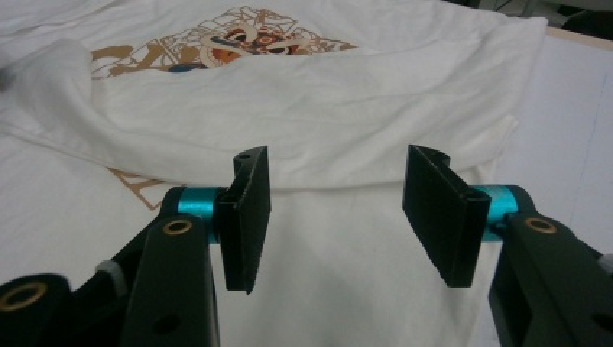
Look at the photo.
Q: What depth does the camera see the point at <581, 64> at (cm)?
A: 28.1 cm.
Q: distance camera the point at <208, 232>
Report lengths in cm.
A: 8.3 cm, roughly.
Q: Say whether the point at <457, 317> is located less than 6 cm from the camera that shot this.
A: nope
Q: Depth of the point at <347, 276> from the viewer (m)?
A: Estimated at 0.146 m.
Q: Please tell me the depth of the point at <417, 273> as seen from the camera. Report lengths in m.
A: Roughly 0.147 m.
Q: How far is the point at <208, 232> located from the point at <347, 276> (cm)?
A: About 8.4 cm.
